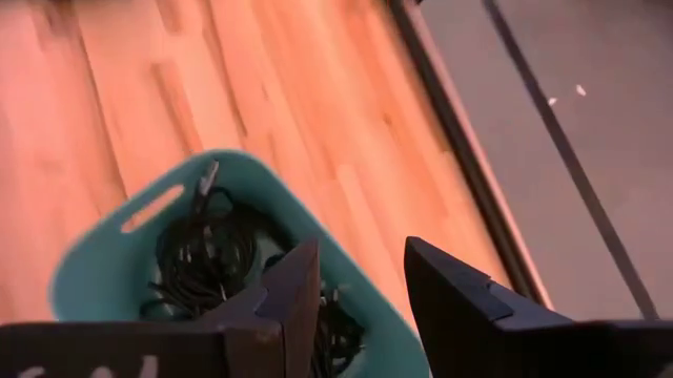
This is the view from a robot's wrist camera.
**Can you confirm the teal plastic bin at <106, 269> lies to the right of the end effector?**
Nope

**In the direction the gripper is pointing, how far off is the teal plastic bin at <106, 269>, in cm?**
15.7 cm

